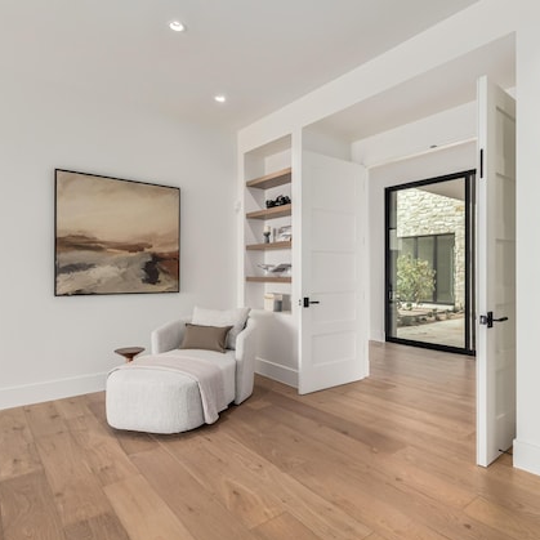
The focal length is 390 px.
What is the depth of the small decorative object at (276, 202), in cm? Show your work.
Endpoints: (265, 203), (290, 198)
Actual size ~ 30.4 cm
Apparent size = sqrt((290 - 265)**2 + (203 - 198)**2) = 25 px
Depth = focal length * actual size / apparent size = 390 * 30.4 / 25 = 474.2 cm
